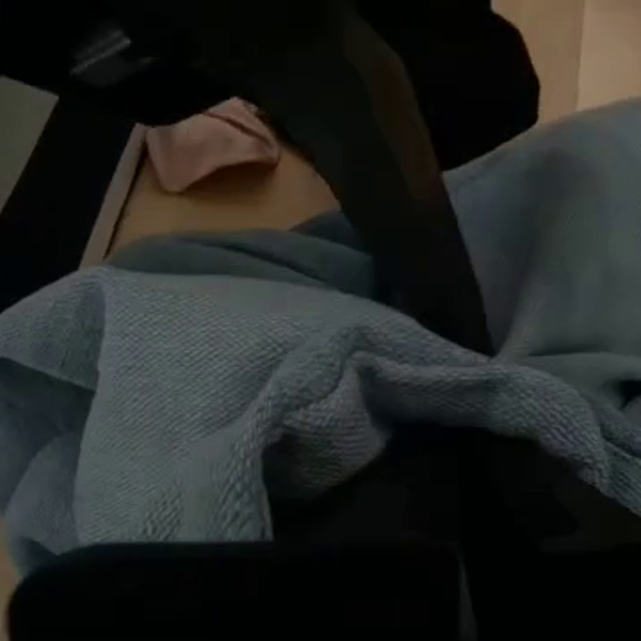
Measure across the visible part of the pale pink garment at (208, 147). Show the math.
True size ≈ 6.7 cm
Opposite edges: (156, 167), (266, 126)
Size in the image = √((266 − 156)² + (167 − 126)²) = 117 px
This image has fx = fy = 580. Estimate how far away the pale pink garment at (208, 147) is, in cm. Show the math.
Distance = focal length × true size ÷ size in the image = 580 × 6.7 ÷ 117 = 33.2 cm
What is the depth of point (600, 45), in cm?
37.7
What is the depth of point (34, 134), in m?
0.23
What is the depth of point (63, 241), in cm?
25.8
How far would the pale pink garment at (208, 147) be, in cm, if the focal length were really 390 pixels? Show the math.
Distance = focal length × true size ÷ size in the image = 390 × 6.7 ÷ 117 = 22.3 cm
